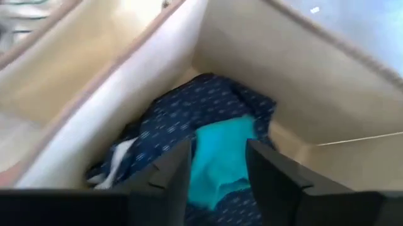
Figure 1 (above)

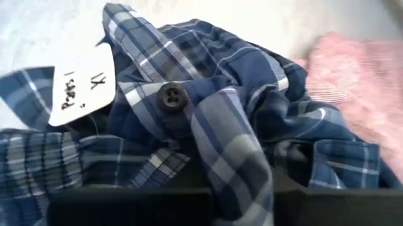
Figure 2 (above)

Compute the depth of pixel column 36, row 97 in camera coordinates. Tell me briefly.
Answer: It's about 10.6 cm away.
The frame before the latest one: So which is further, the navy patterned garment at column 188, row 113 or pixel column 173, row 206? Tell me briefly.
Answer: It's the navy patterned garment at column 188, row 113.
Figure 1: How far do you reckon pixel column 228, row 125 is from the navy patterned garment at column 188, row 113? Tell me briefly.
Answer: approx 5.1 cm
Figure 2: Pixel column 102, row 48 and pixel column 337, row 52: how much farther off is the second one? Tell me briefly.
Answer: By about 8.3 cm.
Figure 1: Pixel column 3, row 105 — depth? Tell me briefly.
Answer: 15.9 cm.
